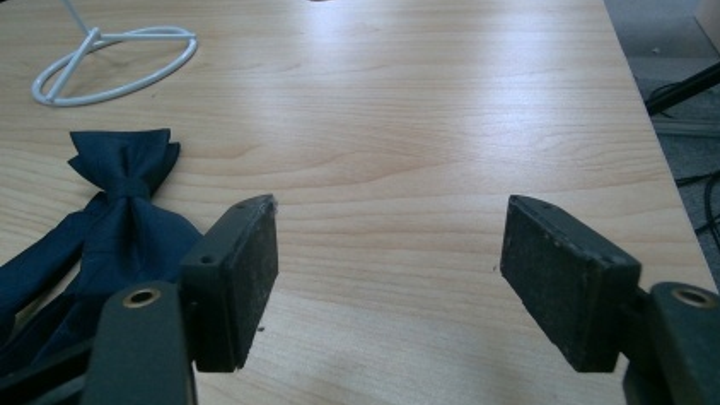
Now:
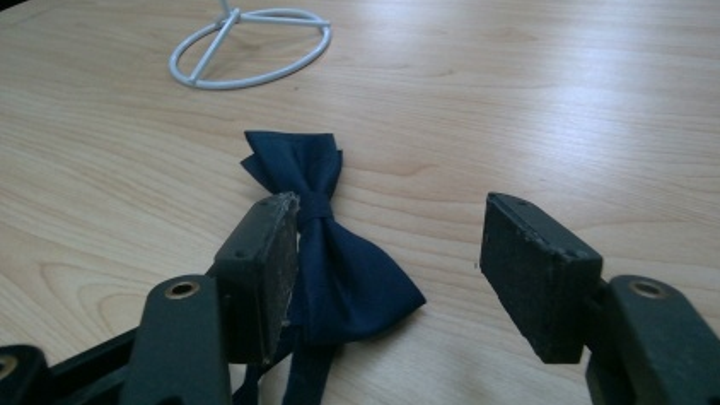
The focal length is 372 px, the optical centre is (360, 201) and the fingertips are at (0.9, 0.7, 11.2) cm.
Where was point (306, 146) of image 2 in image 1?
[137, 142]
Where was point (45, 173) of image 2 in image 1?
out of view
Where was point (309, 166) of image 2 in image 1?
[139, 158]
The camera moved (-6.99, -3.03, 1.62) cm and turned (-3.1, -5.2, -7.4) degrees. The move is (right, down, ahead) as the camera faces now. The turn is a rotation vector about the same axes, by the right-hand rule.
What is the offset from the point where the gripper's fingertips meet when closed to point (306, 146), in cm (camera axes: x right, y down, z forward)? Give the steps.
In image 1: (137, 142)
Lens distortion: small
With the camera's turn undone = (137, 142) rotated by (3.1, 5.2, 7.4) degrees = (188, 99)
Disparity in x = 188 - 306 = -118 px
Pixels from centre = 188 - 360 = -172 px
Depth = (focal length × move right - pixels from centre × move ahead) / disparity = (372 × (-6.99) - (-172) × 1.62) / (-118) = (-2600.28 - (-278.64)) / (-118) = -2321.64 / (-118) = 19.7 cm
Right of the camera = (x - centre x) × depth / focal length = (306 - 360) × 19.7 / 372 = -2.9 cm
Down from the camera = (y - centre y) × depth / focal length = (146 - 201) × 19.7 / 372 = -2.9 cm
From the fingertips = (right, down, depth) - fingertips = (-2.9, -2.9, 19.7) - (0.9, 0.7, 11.2) = (-3.8, -3.6, 8.5) cm
Would the fingertips close on that exact spot? no
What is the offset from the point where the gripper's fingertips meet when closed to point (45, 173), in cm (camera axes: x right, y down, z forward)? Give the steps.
In image 1: out of view, so can't triangulate
Estimated depth ≈ 22.9 cm
Right of the camera ≈ -19.6 cm
Down from the camera ≈ -1.7 cm
From the fingertips = (right, down, depth) - fingertips = (-19.6, -1.7, 22.9) - (0.9, 0.7, 11.2) = (-20.5, -2.4, 11.7) cm
Would the fingertips close on that exact spot? no
